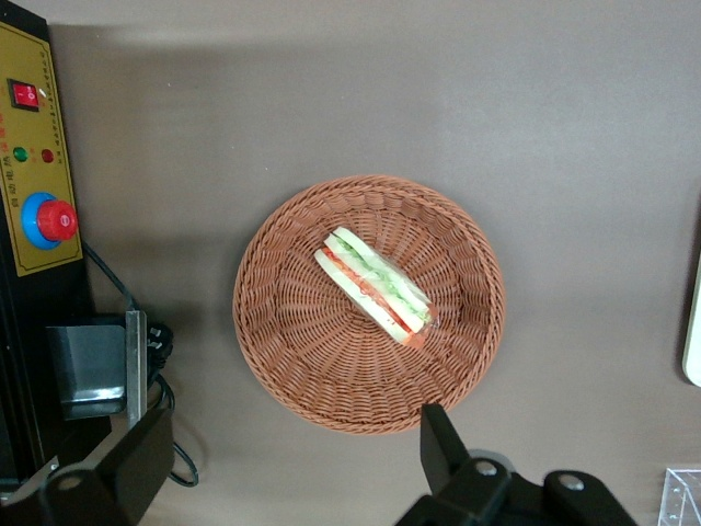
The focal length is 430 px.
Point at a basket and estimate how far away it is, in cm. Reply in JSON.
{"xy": [314, 351], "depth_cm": 51.5}
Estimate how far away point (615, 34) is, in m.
0.447
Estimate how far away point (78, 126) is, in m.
0.480
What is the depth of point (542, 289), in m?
0.507
